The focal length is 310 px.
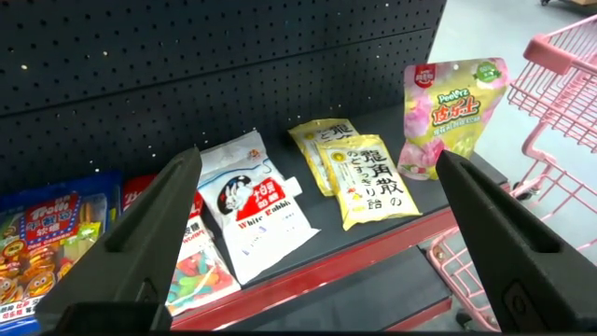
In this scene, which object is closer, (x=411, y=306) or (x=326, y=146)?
(x=326, y=146)

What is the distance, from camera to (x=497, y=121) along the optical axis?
5.035 feet

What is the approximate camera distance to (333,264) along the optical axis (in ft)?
1.526

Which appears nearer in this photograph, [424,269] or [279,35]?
[279,35]

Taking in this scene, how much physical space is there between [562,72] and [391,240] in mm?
359

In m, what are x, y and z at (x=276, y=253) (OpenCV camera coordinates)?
(-0.032, 0.116, 0.447)

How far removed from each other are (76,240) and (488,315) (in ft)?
3.001

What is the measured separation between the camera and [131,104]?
0.480 m

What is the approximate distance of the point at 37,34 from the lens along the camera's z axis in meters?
0.382

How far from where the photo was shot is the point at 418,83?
18.47 inches

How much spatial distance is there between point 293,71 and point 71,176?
0.421 meters

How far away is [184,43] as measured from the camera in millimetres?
454

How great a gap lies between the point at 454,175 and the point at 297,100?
0.507 m

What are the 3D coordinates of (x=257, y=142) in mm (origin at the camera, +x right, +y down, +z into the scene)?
(-71, -55, 539)

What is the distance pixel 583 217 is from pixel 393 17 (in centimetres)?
106.0

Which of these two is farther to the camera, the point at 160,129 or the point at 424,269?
the point at 424,269

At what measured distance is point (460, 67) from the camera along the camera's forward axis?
472 mm

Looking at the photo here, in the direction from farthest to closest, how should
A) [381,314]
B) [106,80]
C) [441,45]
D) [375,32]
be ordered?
[441,45] > [381,314] > [375,32] > [106,80]

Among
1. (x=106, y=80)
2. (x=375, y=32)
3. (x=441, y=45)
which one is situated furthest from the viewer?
(x=441, y=45)

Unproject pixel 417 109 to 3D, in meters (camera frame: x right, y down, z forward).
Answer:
(0.184, -0.099, 0.476)

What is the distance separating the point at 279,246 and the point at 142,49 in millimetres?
347

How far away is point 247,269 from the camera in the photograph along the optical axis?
0.433 metres

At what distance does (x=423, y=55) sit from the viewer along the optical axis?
0.653 metres
